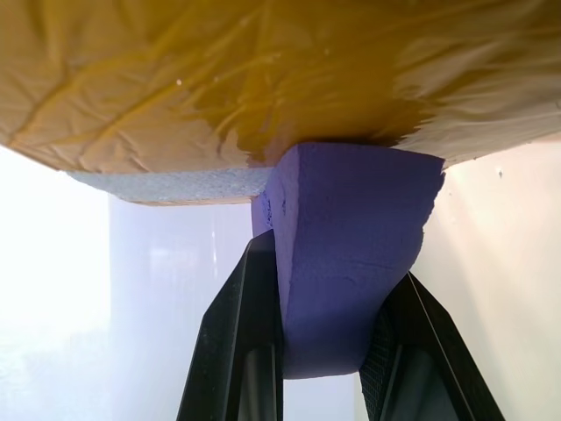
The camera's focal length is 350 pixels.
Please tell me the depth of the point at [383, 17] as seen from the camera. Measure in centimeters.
3 centimetres.
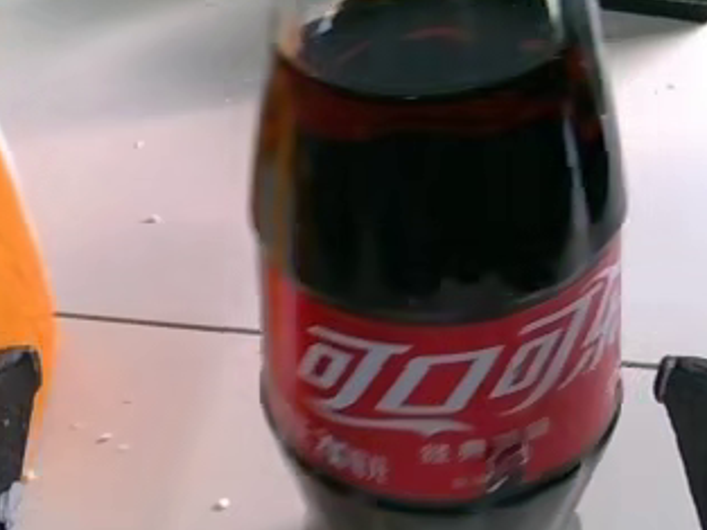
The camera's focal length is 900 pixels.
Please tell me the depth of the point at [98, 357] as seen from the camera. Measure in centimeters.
24 centimetres.
